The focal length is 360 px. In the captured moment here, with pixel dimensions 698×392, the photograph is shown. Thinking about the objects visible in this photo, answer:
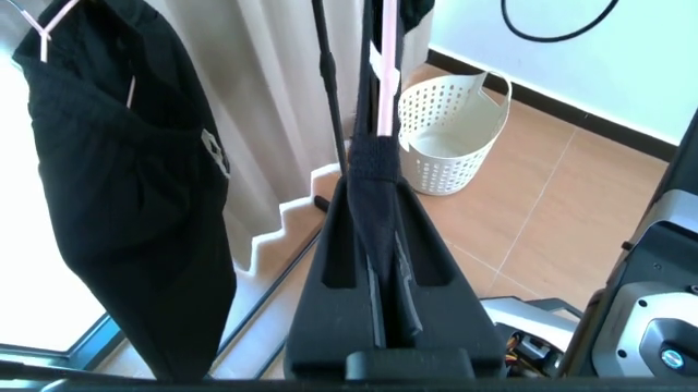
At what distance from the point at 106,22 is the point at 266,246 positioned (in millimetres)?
1083

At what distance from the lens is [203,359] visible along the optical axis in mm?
573

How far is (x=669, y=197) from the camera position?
1.352 ft

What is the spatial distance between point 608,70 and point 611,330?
1.337 meters

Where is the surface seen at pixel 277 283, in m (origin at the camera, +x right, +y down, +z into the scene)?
(-0.260, 0.335, 1.348)

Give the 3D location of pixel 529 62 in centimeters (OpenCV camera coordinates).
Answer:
(77.9, -56.8, 147.3)

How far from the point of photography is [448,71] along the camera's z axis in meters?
1.761

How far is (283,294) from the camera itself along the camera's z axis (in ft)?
4.370

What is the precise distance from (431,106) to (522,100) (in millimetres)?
510

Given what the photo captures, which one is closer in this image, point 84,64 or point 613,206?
point 84,64

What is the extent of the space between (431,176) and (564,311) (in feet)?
1.994

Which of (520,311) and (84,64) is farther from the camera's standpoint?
(520,311)

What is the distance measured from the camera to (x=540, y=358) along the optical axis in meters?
1.006

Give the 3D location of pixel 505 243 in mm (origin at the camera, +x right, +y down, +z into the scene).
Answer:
(615, 180, 1344)

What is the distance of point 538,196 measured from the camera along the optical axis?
142.1 cm

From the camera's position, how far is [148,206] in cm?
40.0

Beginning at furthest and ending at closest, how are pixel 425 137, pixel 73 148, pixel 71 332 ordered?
pixel 425 137 → pixel 71 332 → pixel 73 148

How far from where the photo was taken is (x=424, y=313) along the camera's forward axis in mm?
86

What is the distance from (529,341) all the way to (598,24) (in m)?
1.105

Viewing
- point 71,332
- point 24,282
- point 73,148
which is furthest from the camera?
point 71,332

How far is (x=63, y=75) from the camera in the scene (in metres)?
0.335

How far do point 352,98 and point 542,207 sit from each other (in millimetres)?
870
